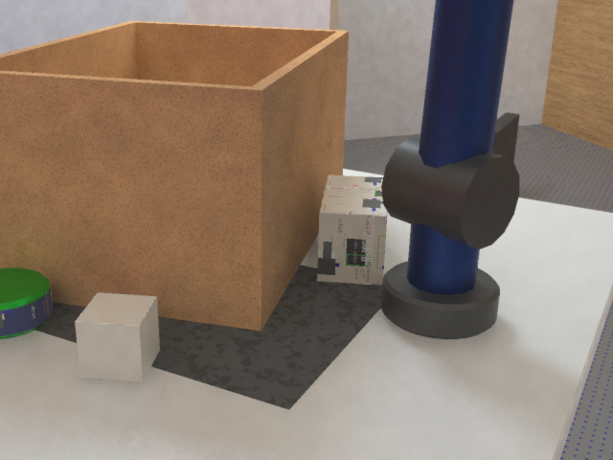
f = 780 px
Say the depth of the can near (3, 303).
About 0.672 metres
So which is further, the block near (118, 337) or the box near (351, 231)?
The box
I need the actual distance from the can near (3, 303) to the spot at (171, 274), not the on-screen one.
About 0.148 metres
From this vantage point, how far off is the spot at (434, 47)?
About 0.655 metres
